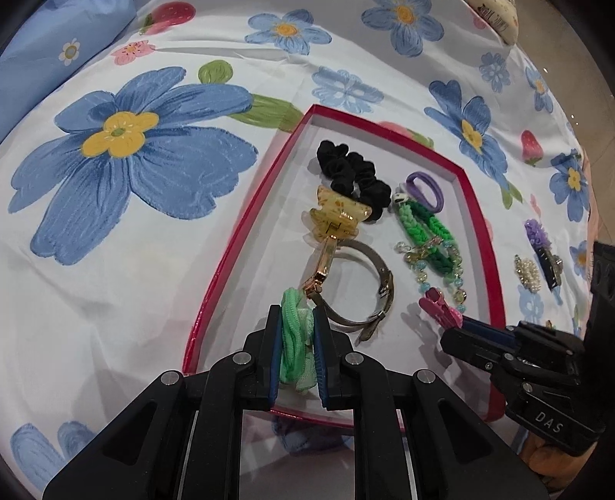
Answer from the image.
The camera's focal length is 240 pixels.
> What's the camera depth reading for the spot at (476, 160), in inches? Roughly is fine.
about 13 inches
> Find the distance between the watch seen at (361, 292) and the camera. (in inches) Roughly is fine.
about 6 inches
> What depth would a depth sensor at the camera report for the black scrunchie seen at (352, 173), in inches? Roughly is fine.
about 7 inches
> Which is the more faraway one, the spot at (386, 359) or the bedsheet seen at (135, 154)?
the bedsheet seen at (135, 154)
> When you look at this photo, can you tell me which of the two, the red box seen at (246, 239) or the spot at (465, 228), is positioned farther away from the camera that took it?
the spot at (465, 228)
